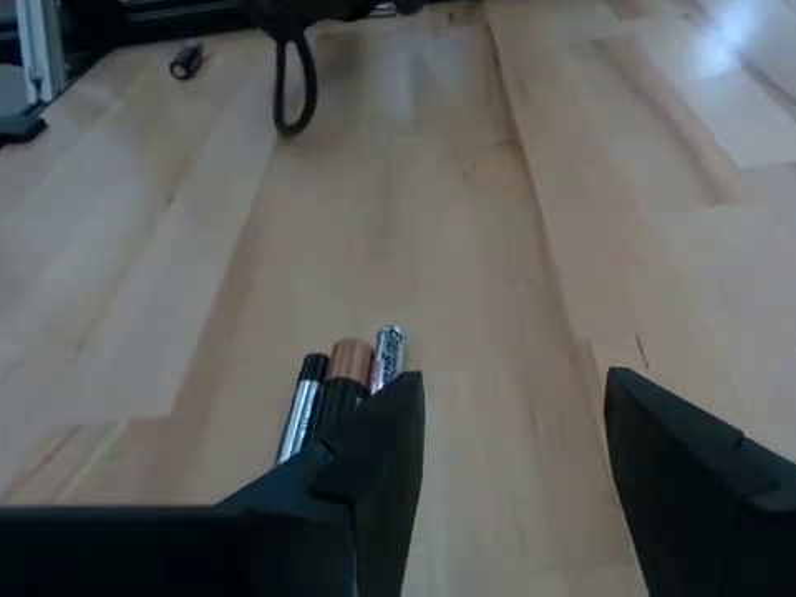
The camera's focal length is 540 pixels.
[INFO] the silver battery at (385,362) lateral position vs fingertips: 3 cm left
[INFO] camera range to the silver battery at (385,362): 17 cm
